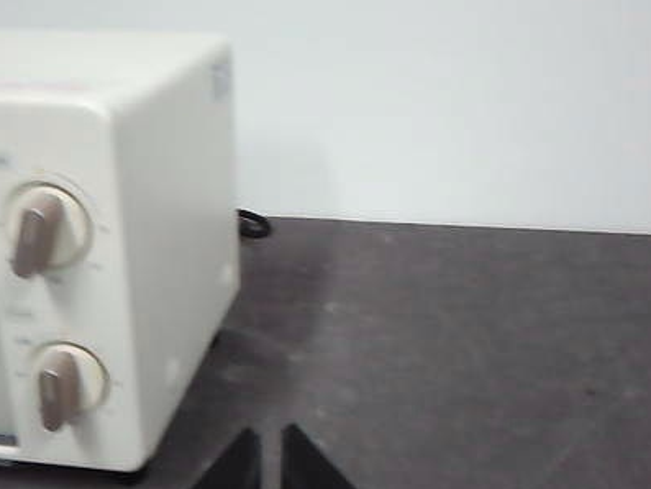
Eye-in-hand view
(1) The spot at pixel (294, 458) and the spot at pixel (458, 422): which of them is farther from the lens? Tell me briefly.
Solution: That's the spot at pixel (458, 422).
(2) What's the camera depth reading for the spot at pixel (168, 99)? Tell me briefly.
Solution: That's 0.335 m.
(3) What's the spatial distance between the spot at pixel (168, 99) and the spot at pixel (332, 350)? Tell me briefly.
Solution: I'd say 0.236 m.
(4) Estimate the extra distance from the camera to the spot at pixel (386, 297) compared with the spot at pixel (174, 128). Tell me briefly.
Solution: By about 0.243 m.
